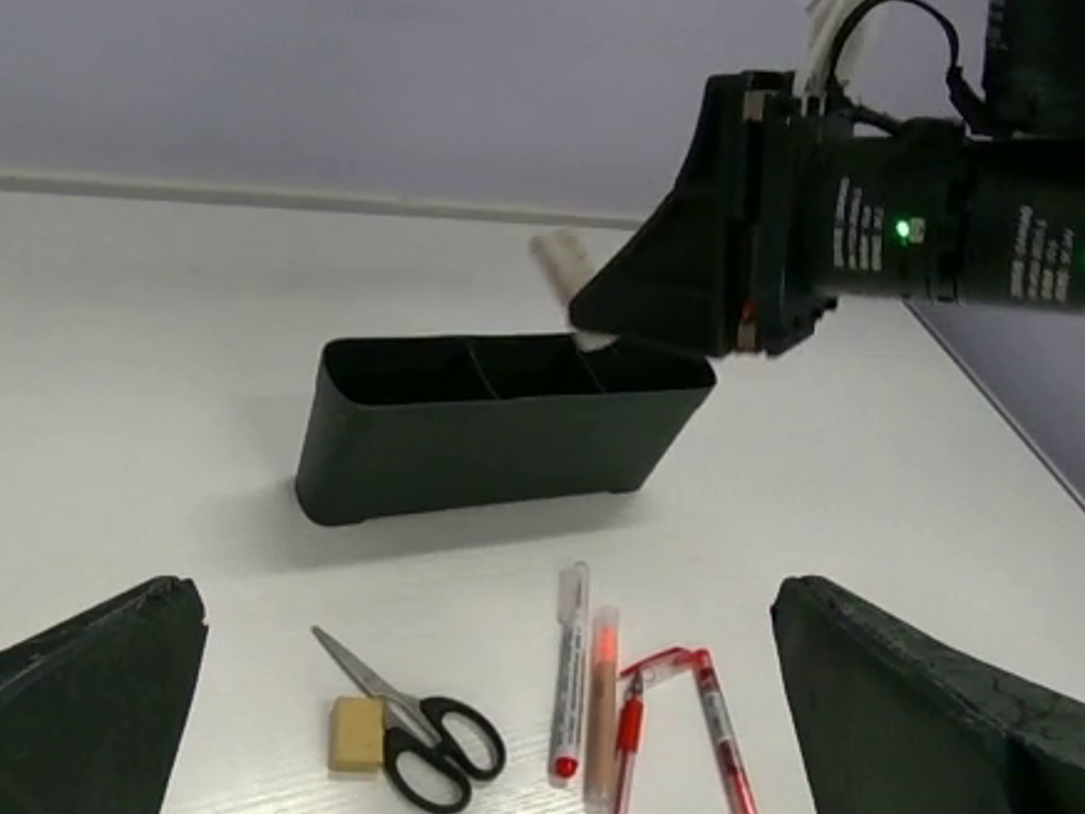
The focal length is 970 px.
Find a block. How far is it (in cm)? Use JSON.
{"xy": [559, 259], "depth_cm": 44.0}
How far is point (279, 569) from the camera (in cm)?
50.0
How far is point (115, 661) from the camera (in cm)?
12.1
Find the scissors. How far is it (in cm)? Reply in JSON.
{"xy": [408, 725], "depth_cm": 46.6}
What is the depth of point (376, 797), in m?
0.437
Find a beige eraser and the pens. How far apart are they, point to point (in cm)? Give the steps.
Beige eraser: at (358, 733), depth ≈ 44.4 cm
Pens: at (624, 778), depth ≈ 48.3 cm
Difference across the image ≈ 13.0 cm
Depth difference = 48.3 - 44.4 = 3.9 cm
Distance = sqrt(difference across the image^2 + depth difference^2) = sqrt(13.0^2 + 3.9^2) = 13.6 cm
